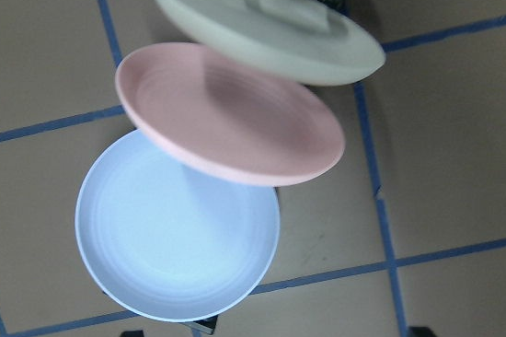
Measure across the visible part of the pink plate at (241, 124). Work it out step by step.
Actual size ≈ 18.9 cm
Edges: (116, 74), (336, 161)
Size in the image = √((336 - 116)² + (161 - 74)²) = 237 px
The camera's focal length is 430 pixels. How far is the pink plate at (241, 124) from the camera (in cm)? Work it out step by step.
Distance from the camera = focal length · actual size / size in the image = 430 · 18.9 / 237 = 34.3 cm
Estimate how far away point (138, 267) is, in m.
0.464
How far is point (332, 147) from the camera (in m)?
0.361
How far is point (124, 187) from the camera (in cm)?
45.3
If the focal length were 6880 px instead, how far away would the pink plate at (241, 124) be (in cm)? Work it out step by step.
Distance from the camera = focal length · actual size / size in the image = 6880 · 18.9 / 237 = 548.7 cm
